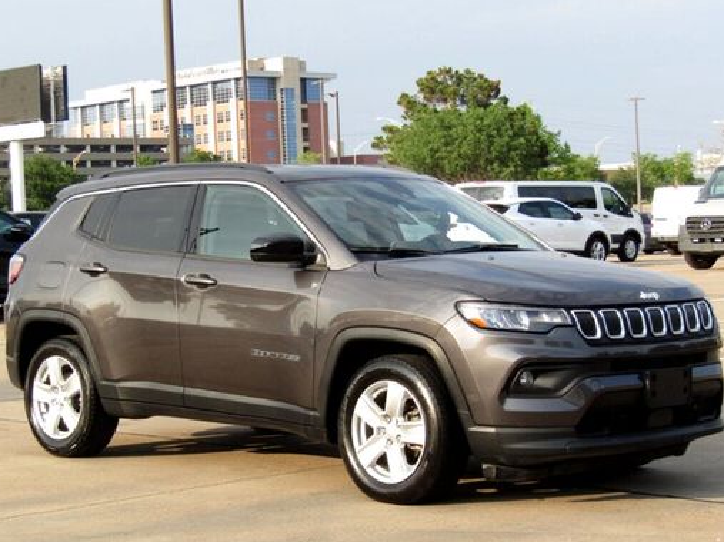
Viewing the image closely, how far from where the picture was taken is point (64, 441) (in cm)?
866

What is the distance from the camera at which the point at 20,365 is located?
902 centimetres

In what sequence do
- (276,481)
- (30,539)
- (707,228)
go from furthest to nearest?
(707,228) → (276,481) → (30,539)

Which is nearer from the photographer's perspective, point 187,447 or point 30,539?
point 30,539

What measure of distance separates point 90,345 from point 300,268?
166cm

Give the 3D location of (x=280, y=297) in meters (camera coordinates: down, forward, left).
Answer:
(0.13, 7.45, 0.41)

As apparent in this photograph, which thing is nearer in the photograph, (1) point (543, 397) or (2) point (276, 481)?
(1) point (543, 397)

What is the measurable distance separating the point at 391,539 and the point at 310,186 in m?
2.24

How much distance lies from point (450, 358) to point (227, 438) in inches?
120

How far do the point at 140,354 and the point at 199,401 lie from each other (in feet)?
1.66

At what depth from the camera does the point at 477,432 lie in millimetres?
6645

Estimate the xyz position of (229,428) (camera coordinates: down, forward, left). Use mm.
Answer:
(1043, 9826, 878)

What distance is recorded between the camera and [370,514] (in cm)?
682

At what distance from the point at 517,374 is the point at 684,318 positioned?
1006mm

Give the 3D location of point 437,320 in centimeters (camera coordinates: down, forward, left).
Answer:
(22, 674, -34)

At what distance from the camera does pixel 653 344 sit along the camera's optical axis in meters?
6.82

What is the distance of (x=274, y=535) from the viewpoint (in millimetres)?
6455

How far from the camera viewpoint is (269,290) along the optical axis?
7.51 m

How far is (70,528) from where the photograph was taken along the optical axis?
22.2 ft

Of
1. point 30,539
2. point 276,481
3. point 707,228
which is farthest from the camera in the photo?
point 707,228

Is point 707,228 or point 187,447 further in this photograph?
point 707,228

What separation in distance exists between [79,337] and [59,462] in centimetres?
74

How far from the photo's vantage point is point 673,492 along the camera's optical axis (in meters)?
7.18
